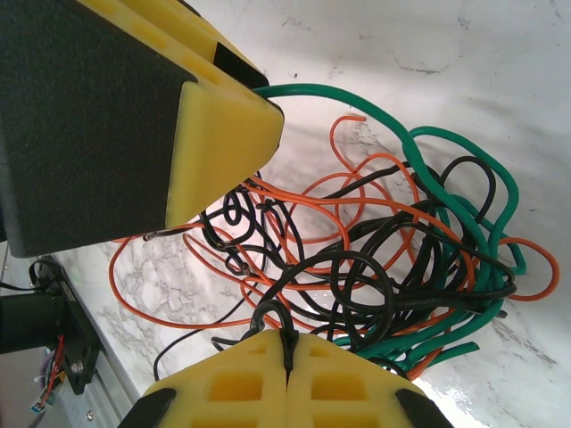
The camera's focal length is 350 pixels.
Would you say point [389, 258] is behind point [47, 75], depth-wise, from the camera's view?
A) No
B) Yes
B
Is point [71, 263] out past 0.6 meters from the camera?
A) No
B) Yes
A
Determine the additional camera distance of point [328, 207] over point [73, 155].
A) 0.522 meters
B) 0.256 meters
C) 0.125 meters
D) 1.064 meters
C
depth of point [283, 348]
A) 0.134 meters
B) 0.047 meters
C) 0.080 meters
D) 0.028 meters
C
Tell me how far into the scene point [350, 223] sits, measured from the camera.
A) 0.053 meters
B) 0.174 meters
C) 0.096 meters
D) 0.313 meters
B
Estimate, in the real 3D scene, the distance from point [328, 207] to point [47, 75].
A) 0.104 meters
B) 0.288 meters
C) 0.205 meters
D) 0.146 meters
D
